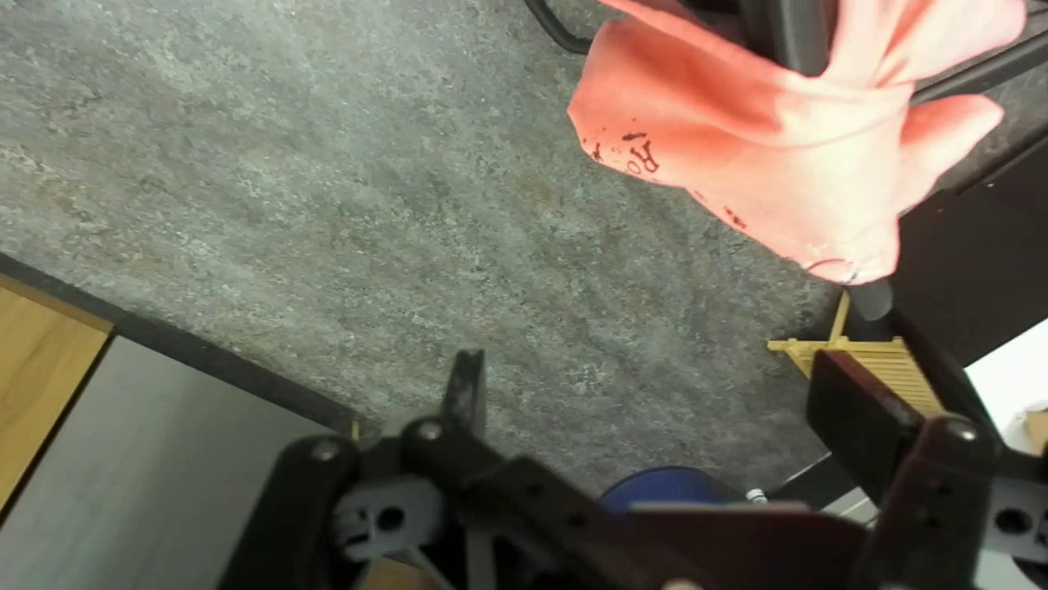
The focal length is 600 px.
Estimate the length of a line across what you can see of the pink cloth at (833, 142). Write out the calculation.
Actual size: about 24.6 cm
Endpoints: (580, 142), (977, 142)
Size in the image = 977 - 580 = 397 px
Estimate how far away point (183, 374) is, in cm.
135.7
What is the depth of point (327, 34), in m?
1.127
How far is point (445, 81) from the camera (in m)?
1.207
